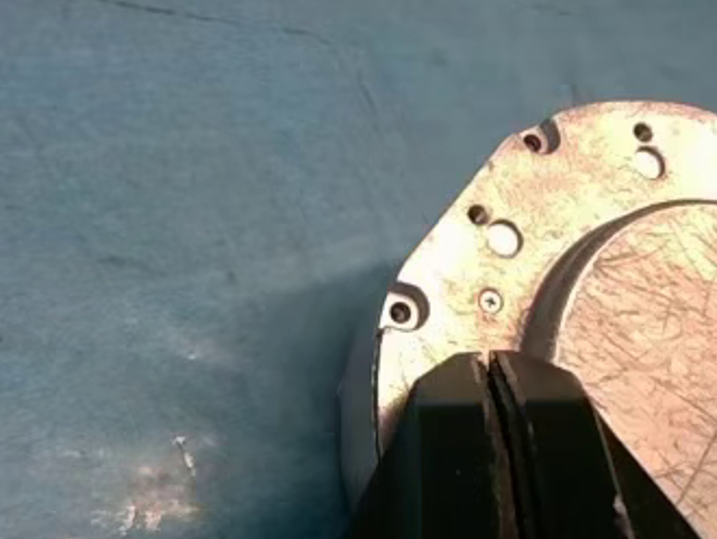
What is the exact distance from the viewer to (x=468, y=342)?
0.107 m

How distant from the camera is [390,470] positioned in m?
0.078

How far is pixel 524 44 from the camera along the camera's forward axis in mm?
230

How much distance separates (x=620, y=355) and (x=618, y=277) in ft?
0.035

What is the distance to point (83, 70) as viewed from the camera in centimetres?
14.9

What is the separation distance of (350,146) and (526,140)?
5.8 cm

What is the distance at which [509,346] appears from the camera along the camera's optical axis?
108 mm

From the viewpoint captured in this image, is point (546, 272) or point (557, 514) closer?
point (557, 514)

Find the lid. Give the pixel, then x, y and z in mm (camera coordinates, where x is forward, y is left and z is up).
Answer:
(709, 368), at (110, -46, -13)

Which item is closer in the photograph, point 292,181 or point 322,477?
point 322,477

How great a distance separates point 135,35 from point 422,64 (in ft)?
0.231

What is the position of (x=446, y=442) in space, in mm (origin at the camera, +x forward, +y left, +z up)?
(76, -8, -16)

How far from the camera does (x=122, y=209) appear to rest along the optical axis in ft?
0.459

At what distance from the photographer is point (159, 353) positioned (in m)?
0.131

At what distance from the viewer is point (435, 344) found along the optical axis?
0.346ft

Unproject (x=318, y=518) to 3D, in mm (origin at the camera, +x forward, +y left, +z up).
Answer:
(132, 6, -38)

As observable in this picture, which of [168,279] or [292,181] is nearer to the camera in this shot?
[168,279]

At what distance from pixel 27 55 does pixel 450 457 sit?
10.8 centimetres
